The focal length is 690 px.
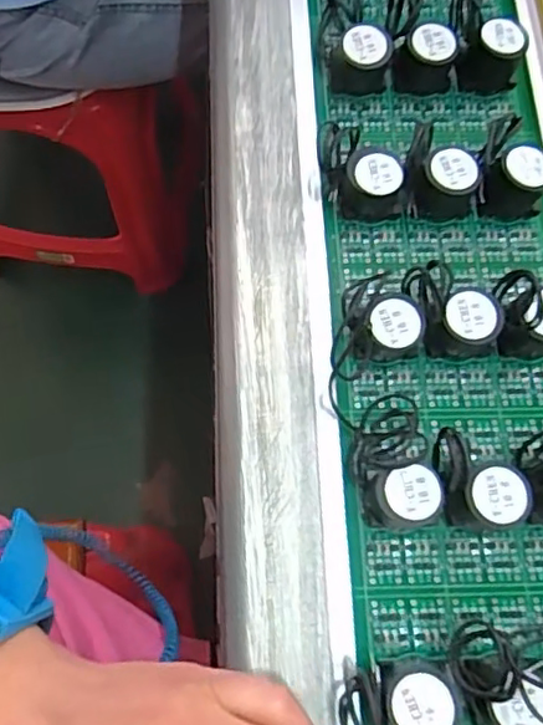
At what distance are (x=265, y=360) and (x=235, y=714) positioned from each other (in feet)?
0.42

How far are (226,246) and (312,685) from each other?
0.570 ft

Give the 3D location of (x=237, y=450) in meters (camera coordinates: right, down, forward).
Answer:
(-0.014, 0.035, 0.279)

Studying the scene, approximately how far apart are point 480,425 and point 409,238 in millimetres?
89

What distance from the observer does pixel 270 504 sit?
0.27 m

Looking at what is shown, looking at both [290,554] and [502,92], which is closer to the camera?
[290,554]

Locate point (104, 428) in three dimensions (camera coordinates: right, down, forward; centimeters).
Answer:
(-27.2, 10.6, 112.2)

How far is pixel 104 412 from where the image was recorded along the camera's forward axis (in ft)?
3.72

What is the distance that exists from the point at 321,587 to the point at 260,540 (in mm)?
28

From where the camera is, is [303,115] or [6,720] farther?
[303,115]

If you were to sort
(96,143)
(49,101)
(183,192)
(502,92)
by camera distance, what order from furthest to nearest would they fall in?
(183,192)
(96,143)
(49,101)
(502,92)

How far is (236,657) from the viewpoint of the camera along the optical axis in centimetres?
26.0

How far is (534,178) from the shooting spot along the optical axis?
0.997 feet

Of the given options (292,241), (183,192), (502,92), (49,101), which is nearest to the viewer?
(292,241)

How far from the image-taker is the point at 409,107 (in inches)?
13.20

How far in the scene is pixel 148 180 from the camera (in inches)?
34.20

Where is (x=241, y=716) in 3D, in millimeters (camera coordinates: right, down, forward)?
(-10, 115, 235)

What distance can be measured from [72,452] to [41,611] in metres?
0.88

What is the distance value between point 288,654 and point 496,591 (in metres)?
0.09

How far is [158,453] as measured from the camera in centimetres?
103.2

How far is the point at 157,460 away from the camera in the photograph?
102.7cm

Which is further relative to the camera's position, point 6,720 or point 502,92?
point 502,92

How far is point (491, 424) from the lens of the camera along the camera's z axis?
30.1cm
